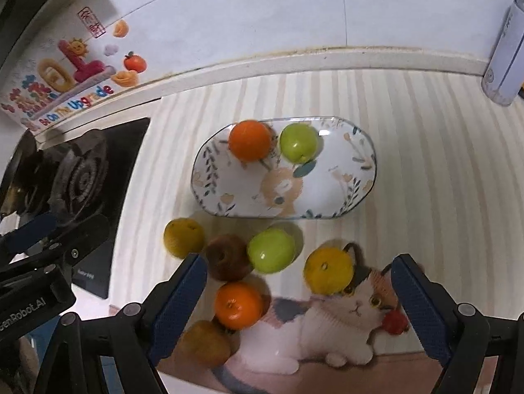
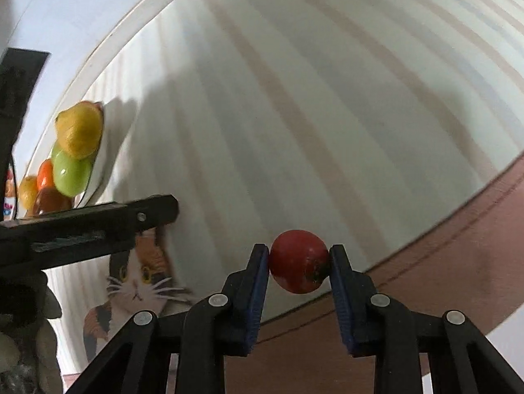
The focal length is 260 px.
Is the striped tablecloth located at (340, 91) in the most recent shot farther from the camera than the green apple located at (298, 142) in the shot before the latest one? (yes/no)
No

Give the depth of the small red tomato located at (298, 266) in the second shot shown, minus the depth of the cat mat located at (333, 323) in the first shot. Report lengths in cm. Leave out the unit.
-18.8

